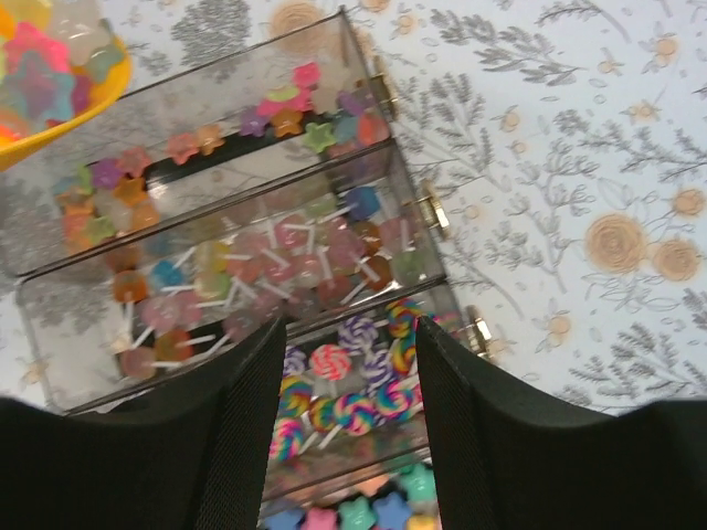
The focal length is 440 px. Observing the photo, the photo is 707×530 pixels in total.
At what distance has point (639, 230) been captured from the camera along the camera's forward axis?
28.4cm

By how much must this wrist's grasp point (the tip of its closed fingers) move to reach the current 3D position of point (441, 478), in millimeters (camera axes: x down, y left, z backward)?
(31, -23, 45)

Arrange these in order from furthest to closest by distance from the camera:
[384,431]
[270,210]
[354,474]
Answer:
[270,210] > [384,431] > [354,474]

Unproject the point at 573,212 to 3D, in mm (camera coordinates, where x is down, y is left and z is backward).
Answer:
(-38, -146, -287)

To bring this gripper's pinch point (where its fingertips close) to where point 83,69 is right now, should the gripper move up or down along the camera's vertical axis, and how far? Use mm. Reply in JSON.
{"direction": "up", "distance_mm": 85}

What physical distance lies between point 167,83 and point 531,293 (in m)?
0.290

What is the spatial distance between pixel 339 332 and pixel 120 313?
0.151 meters

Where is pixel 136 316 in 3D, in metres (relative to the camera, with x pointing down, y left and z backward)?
(0.031, 0.143, -0.284)

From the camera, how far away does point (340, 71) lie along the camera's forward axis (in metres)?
0.293

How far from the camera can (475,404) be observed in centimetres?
7.6

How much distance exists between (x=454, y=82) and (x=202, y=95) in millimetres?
175

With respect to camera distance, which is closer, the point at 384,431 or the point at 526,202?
the point at 384,431

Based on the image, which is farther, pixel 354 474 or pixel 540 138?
pixel 540 138

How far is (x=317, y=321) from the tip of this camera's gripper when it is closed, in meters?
0.139

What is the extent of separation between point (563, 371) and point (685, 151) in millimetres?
168

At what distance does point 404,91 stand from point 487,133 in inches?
2.49

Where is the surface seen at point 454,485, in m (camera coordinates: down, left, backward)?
(0.045, -0.021, -0.090)

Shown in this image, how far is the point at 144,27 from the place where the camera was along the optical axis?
0.307 m

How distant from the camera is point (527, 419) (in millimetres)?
64

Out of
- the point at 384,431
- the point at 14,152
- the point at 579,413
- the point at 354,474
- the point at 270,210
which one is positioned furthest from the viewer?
the point at 270,210

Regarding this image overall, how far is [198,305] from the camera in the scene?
284mm

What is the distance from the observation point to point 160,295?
283 mm

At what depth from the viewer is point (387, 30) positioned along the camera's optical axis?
30.0 centimetres

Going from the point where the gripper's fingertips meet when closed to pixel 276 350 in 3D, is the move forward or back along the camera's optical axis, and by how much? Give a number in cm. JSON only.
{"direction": "back", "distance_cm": 2.2}

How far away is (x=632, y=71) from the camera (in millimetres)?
291

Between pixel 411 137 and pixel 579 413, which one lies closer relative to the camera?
pixel 579 413

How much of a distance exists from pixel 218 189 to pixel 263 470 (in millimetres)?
227
